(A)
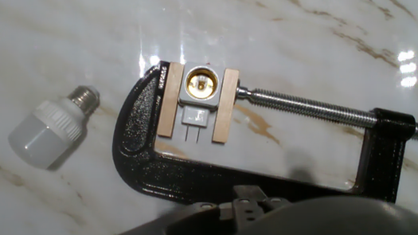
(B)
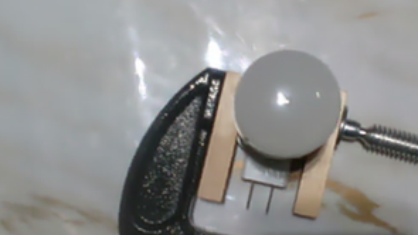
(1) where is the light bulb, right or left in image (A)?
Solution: left
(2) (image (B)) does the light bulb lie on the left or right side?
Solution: right
